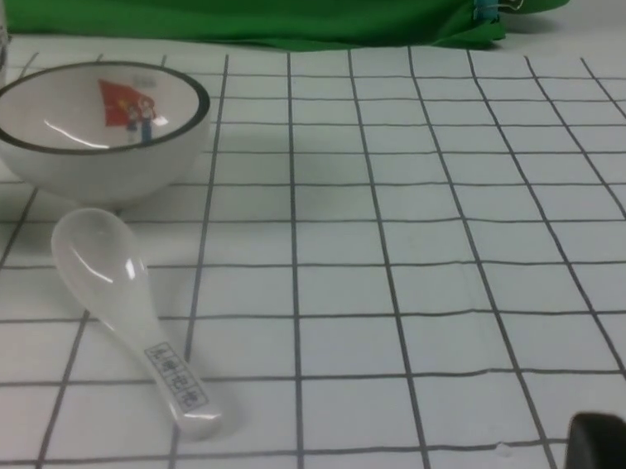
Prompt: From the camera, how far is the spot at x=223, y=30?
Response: 63.0 cm

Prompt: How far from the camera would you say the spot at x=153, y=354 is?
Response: 31.9 cm

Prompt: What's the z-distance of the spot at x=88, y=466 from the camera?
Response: 28.3 cm

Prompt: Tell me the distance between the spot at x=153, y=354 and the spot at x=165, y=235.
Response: 10.2 cm

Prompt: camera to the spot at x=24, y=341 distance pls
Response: 34.0 cm

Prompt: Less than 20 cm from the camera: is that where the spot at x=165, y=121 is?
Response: no

